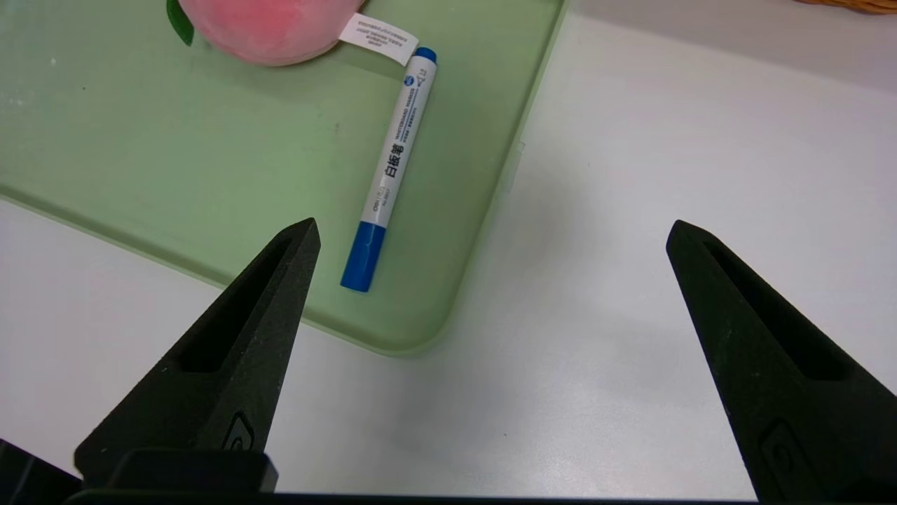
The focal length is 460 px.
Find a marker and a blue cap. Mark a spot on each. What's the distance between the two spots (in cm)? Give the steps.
Marker: pixel (422, 65), depth ≈ 25.9 cm
Blue cap: pixel (368, 236), depth ≈ 25.5 cm
Gap across the image ≈ 10.2 cm
Depth gap = 25.9 - 25.5 = 0.4 cm
Total distance = √(gap across the image² + depth gap²) = √(10.2² + 0.4²) = 10.2 cm
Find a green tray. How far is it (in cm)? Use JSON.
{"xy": [179, 148], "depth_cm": 29.1}
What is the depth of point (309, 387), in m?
0.27
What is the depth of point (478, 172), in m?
0.27
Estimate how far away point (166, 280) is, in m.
0.28
